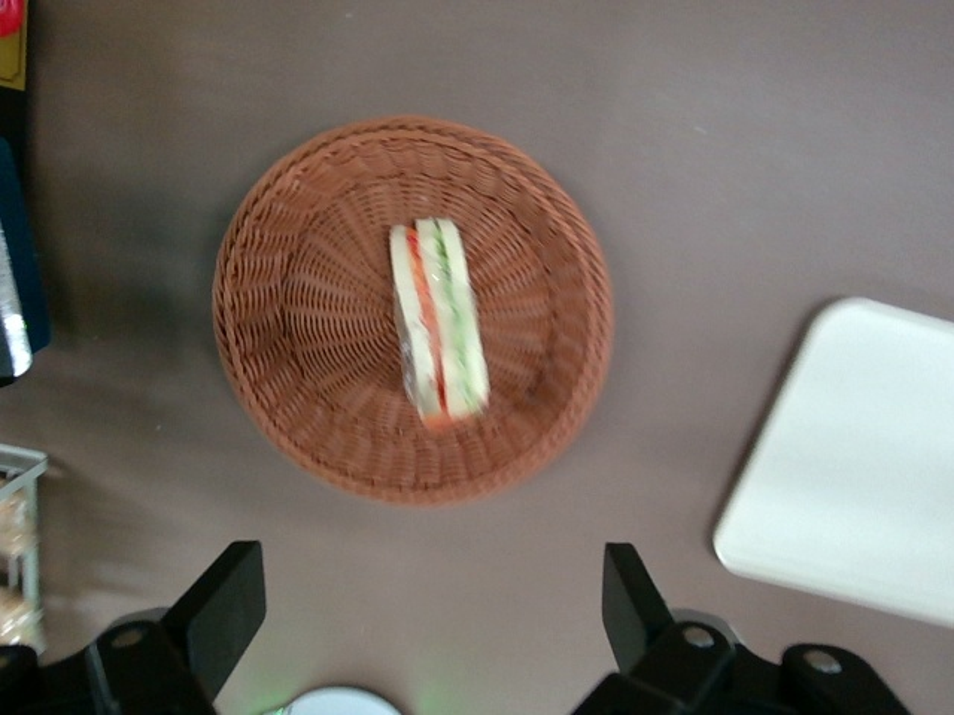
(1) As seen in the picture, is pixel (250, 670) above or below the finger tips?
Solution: Below
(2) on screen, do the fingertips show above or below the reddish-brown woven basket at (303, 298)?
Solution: Below
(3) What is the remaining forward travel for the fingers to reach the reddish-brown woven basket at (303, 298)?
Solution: 320 mm
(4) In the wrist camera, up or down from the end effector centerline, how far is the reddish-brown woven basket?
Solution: Up by 55 mm
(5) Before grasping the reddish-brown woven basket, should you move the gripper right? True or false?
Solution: False
